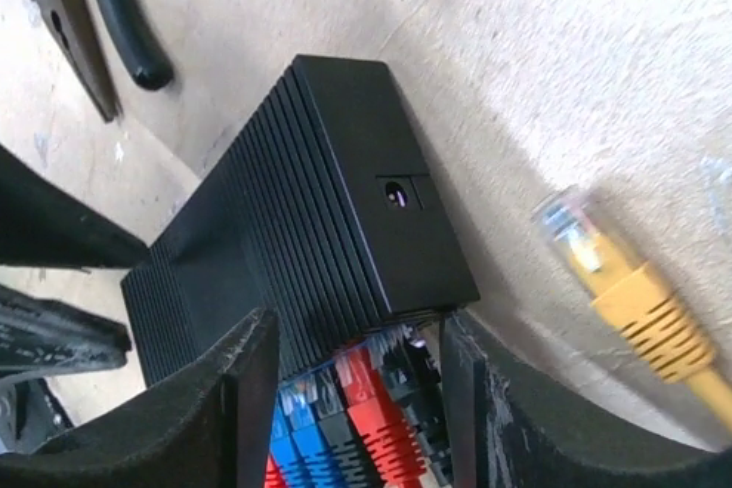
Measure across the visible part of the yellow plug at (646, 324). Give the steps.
Physical size: about 1.3 cm
Edge pixels: (629, 341), (676, 296)
Size in the image = sqrt((676 - 629)^2 + (341 - 296)^2) = 65 px
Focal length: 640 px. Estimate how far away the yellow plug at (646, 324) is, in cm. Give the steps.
Depth = focal length * physical size / size in the image = 640 * 1.3 / 65 = 12.8 cm
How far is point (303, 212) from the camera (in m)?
0.154
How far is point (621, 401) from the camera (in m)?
0.144
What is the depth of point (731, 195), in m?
0.118
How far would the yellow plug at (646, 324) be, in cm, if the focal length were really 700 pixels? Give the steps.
Depth = focal length * physical size / size in the image = 700 * 1.3 / 65 = 14.0 cm
